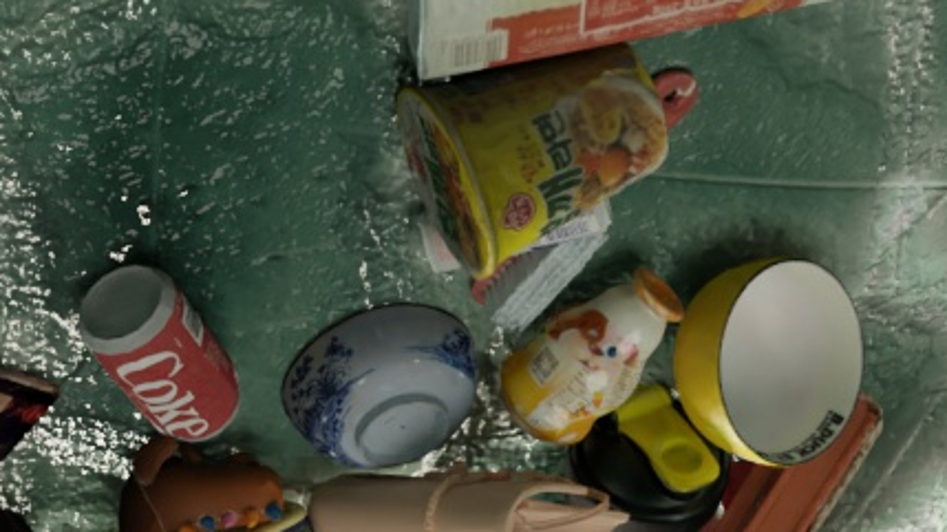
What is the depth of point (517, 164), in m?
0.924
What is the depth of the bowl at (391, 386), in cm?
111.8
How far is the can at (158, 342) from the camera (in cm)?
102.9
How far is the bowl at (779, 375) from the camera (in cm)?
114.9
